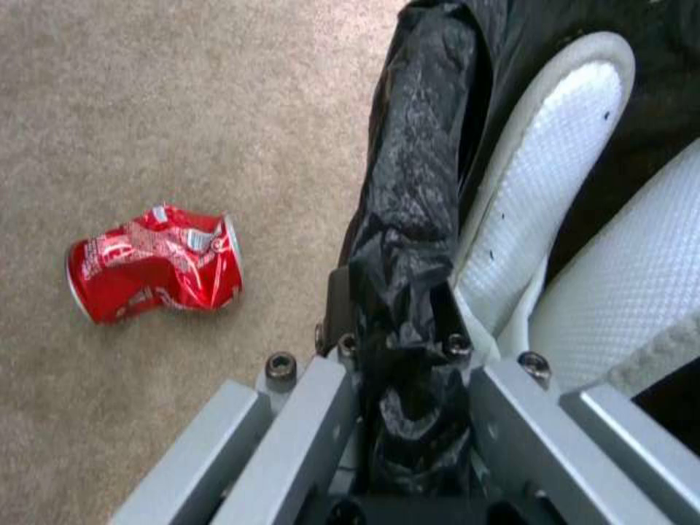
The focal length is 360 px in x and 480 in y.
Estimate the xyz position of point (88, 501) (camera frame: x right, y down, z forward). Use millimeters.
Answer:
(-201, 139, 274)

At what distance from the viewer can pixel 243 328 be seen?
0.33 m

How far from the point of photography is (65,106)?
0.37 metres

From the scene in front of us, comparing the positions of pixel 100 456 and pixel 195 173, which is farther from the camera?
pixel 195 173

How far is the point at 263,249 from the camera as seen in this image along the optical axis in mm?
361

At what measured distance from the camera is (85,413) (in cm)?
29.1

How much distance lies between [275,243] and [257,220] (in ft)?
0.09

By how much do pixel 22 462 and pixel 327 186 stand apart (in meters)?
0.31

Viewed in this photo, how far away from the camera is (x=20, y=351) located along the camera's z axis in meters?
0.29

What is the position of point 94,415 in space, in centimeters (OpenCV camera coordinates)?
(-20.9, 9.5, 29.1)

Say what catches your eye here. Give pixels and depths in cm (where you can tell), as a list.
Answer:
- crushed red can (157, 263): 28.9 cm
- black bag (415, 181)

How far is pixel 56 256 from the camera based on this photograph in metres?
0.32

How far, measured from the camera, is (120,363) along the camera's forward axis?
1.005ft

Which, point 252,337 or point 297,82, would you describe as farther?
point 297,82

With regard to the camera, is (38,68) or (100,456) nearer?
(100,456)

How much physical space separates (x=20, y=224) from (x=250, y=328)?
0.22m

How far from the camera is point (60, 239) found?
1.076 ft

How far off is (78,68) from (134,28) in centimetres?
7.0
